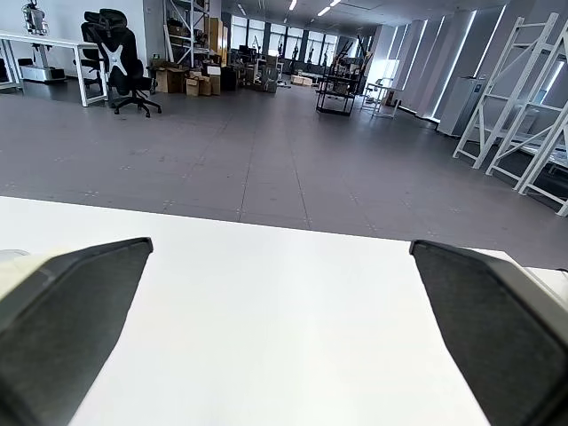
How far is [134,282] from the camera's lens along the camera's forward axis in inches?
3.80

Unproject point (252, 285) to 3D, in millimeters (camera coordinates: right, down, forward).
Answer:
(-37, 67, 316)

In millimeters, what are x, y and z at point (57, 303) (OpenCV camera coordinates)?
(-54, 18, 64)

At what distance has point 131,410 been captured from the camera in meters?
0.195

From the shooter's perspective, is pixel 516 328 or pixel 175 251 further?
pixel 175 251

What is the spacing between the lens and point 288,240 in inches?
15.71

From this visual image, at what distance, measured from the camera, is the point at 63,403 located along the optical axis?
0.220 feet

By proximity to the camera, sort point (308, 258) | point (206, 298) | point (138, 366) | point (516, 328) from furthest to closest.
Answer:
1. point (308, 258)
2. point (206, 298)
3. point (138, 366)
4. point (516, 328)

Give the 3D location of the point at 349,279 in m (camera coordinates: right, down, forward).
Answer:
(0.086, 0.067, 0.352)

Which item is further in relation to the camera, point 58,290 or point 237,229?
point 237,229

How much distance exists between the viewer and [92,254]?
0.252 feet

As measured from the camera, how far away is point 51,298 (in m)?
0.062

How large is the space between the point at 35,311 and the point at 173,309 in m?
0.229

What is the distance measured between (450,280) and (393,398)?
210 mm

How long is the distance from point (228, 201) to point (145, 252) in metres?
1.828

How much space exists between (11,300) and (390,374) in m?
0.278

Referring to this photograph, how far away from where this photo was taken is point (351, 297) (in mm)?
326

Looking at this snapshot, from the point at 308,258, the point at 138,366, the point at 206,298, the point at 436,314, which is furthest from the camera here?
the point at 308,258

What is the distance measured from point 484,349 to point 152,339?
0.831ft

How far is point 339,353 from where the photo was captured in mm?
262

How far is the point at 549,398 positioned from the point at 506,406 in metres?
0.012

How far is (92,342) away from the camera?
0.247 ft

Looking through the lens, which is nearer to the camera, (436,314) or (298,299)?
(436,314)
